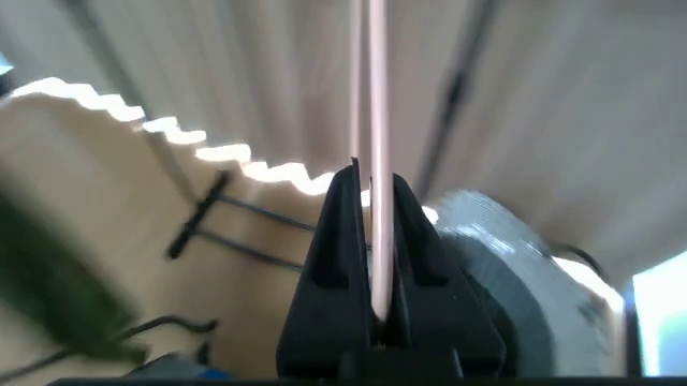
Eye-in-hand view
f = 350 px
* **viewer distance to point column 61, row 148:** 1.350 m
* **point column 520, row 142 camera range:** 0.933 m
* **point column 178, row 93 → point column 555, row 77 length:** 1.081 m
* **point column 593, row 222 observed depth:** 1.053 m
* **foreground pick, point column 555, row 77 vs point column 284, row 221:** Point column 555, row 77
